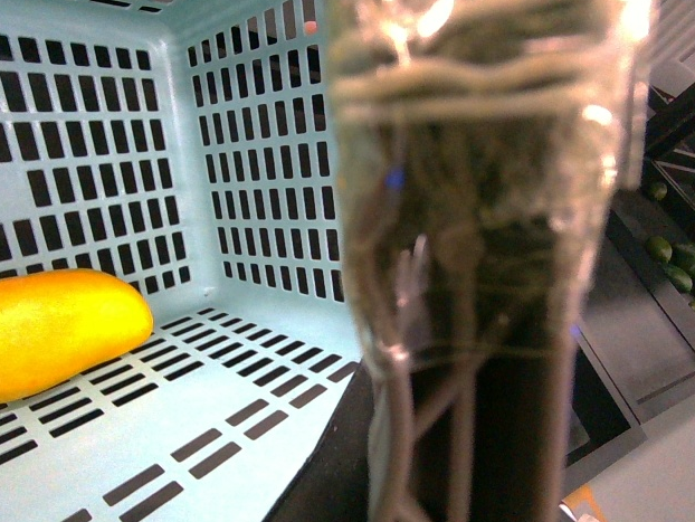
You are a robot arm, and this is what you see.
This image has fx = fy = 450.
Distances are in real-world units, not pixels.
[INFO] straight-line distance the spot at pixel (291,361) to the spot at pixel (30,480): 139mm
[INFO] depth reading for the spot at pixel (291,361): 279mm
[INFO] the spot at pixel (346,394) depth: 79mm
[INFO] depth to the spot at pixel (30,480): 198mm
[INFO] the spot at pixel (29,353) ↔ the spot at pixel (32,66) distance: 164mm
